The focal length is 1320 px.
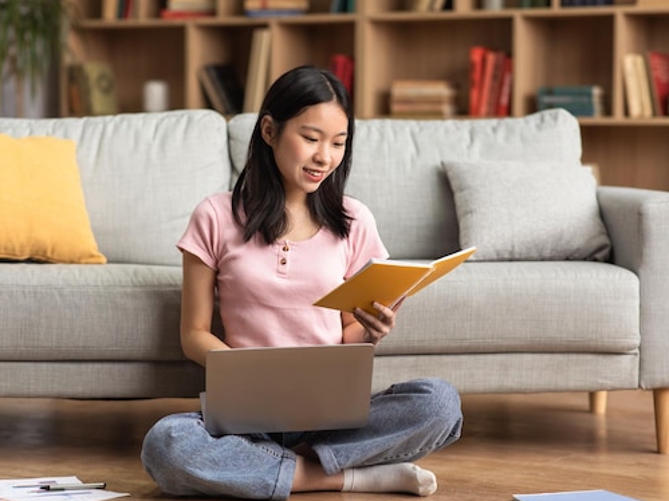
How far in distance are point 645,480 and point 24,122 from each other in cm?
182

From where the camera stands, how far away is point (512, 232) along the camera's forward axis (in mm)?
3167

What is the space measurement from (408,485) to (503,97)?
2682 mm

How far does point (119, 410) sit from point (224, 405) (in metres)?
1.12

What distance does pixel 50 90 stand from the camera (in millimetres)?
5607

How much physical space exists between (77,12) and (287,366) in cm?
336

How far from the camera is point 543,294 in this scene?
286 centimetres

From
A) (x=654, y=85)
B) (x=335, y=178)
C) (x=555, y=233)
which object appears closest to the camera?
(x=335, y=178)

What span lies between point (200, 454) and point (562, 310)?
0.90 meters

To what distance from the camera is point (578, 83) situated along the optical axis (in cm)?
507

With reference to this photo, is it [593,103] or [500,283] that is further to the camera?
[593,103]

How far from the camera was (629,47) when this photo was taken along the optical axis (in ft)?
15.8

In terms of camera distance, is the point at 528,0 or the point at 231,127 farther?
the point at 528,0

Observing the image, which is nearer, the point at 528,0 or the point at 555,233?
the point at 555,233

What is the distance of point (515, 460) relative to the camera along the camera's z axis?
113 inches

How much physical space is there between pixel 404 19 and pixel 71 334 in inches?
102

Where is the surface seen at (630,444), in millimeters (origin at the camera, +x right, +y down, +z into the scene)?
(684, 447, 3054)

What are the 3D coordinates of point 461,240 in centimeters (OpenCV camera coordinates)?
(31, -2, 321)

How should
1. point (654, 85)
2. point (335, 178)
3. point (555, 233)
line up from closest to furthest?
point (335, 178)
point (555, 233)
point (654, 85)

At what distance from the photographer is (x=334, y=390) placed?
7.99ft

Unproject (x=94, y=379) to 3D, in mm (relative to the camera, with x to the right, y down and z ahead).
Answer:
(-511, 275, 2800)

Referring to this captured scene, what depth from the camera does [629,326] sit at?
2.88 m

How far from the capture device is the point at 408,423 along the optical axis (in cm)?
251
